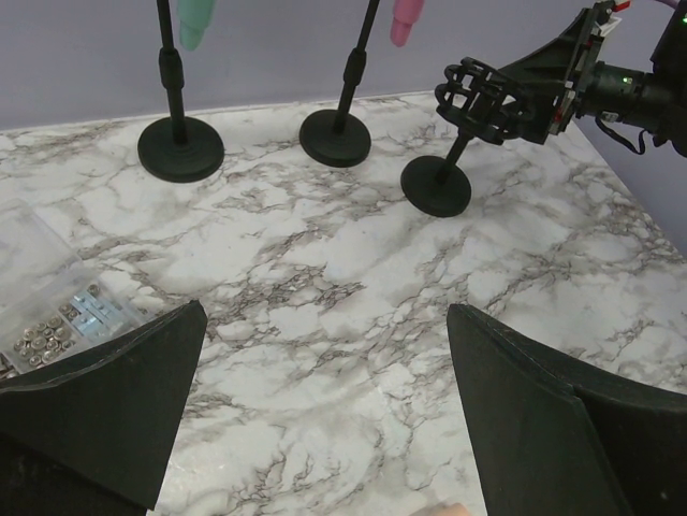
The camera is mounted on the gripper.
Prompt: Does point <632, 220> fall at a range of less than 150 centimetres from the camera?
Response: Yes.

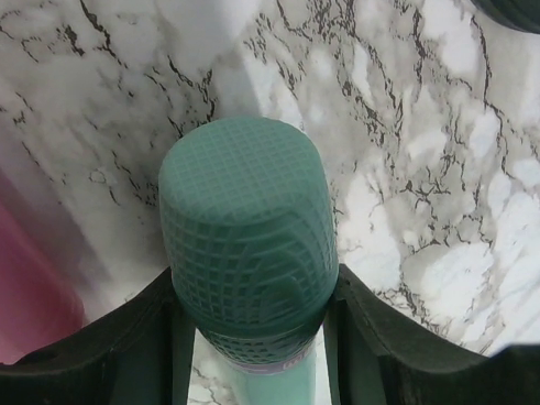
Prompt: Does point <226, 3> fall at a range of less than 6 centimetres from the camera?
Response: No.

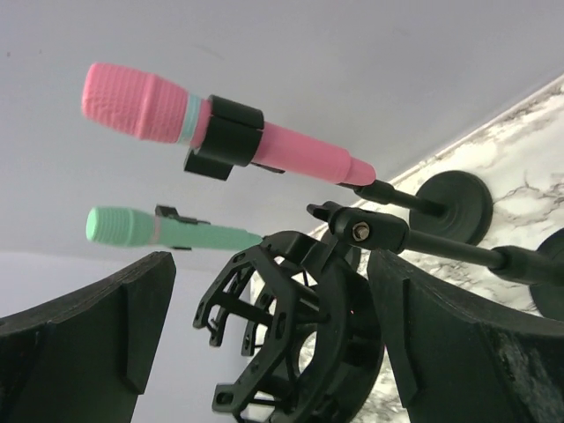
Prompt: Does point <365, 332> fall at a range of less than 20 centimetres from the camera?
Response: Yes.

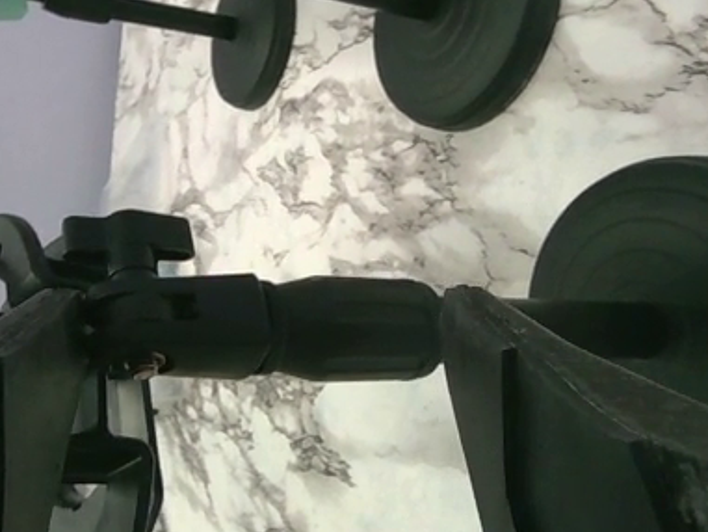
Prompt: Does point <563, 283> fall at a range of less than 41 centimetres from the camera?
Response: Yes.

